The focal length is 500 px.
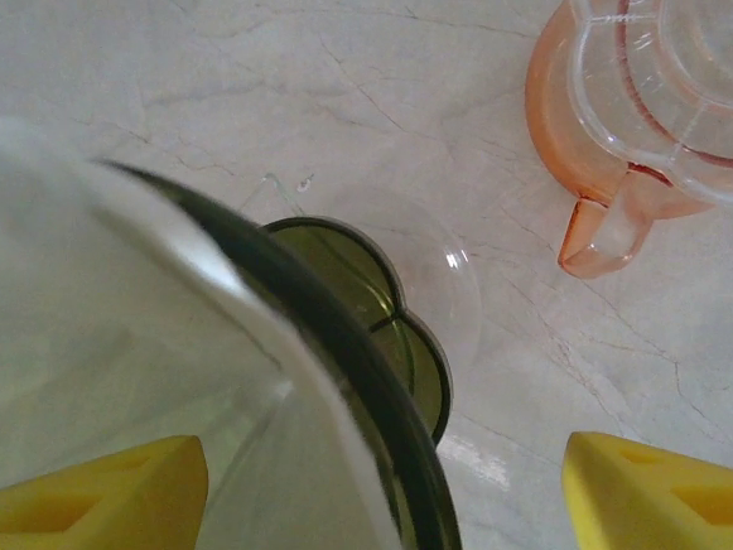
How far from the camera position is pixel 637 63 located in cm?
12.7

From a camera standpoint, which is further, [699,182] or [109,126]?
[109,126]

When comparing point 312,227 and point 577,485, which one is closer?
point 577,485

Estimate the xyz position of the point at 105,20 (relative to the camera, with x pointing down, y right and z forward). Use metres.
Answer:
(-0.131, -0.134, 0.255)

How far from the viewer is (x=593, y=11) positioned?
0.419 feet

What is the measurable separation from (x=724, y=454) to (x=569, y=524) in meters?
0.077

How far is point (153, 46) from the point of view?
25.1 centimetres

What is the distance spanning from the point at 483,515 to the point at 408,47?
23.0cm

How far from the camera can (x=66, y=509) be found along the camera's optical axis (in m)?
0.072

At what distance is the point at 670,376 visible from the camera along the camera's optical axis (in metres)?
0.222

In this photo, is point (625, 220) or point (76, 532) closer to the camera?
point (76, 532)

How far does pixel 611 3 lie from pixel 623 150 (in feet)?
0.125

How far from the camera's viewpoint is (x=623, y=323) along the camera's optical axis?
0.732 ft

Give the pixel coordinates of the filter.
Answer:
(90,298)

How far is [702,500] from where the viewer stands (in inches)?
2.74

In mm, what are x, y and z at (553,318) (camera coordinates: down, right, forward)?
(20, 87, 229)

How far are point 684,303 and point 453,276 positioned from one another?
10.3 centimetres

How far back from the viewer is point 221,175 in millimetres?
252

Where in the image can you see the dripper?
[380, 336]
